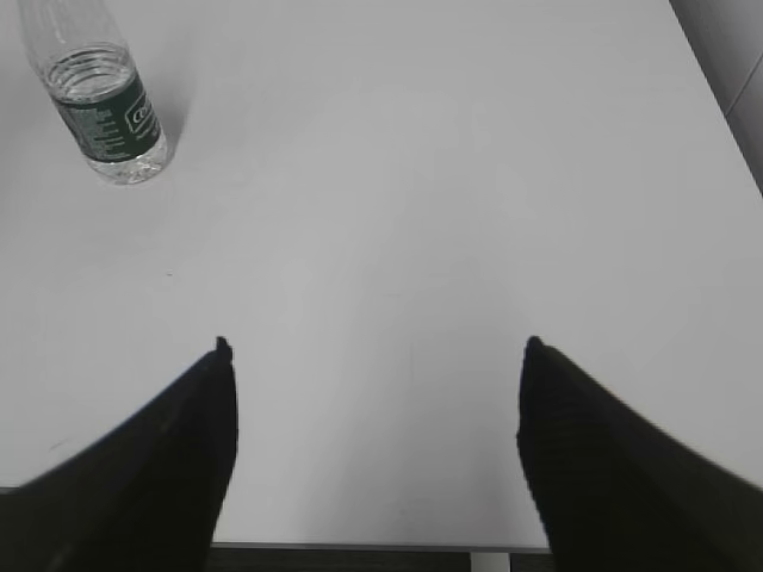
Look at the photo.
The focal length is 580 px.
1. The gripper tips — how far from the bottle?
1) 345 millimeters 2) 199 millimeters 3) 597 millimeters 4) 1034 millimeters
1
